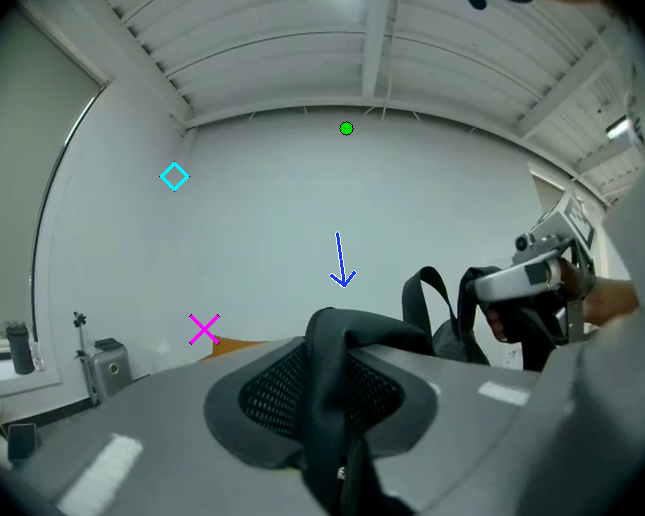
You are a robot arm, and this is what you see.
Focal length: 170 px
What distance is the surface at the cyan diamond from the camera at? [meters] 1.44 m
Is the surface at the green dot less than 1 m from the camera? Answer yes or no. no
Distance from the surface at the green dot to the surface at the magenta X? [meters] 2.21 m
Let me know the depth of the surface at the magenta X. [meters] 1.25 m
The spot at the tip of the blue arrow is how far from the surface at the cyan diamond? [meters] 2.06 m
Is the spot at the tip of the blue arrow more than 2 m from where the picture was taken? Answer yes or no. no
